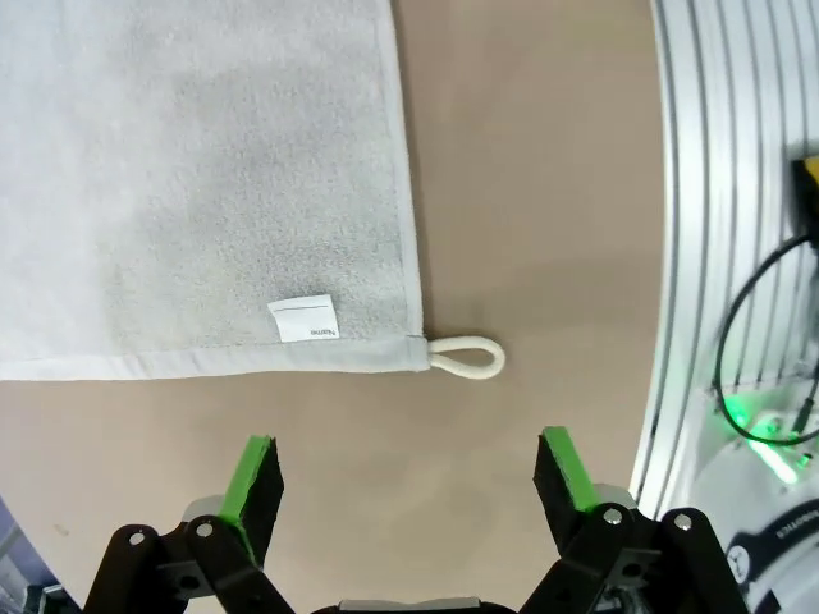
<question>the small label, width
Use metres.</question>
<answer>0.02 meters</answer>
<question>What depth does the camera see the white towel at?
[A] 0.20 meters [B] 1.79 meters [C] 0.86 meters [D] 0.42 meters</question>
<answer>[A] 0.20 meters</answer>
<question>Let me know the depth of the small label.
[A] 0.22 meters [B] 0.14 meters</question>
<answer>[A] 0.22 meters</answer>
